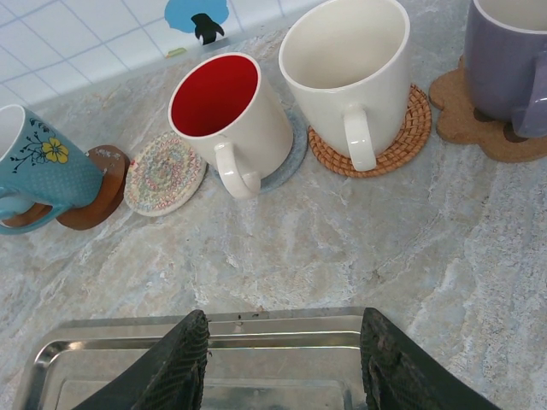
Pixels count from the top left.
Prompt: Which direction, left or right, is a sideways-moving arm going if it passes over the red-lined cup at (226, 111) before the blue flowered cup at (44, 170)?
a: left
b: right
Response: a

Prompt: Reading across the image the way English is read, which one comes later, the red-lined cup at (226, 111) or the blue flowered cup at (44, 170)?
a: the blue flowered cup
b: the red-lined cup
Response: b

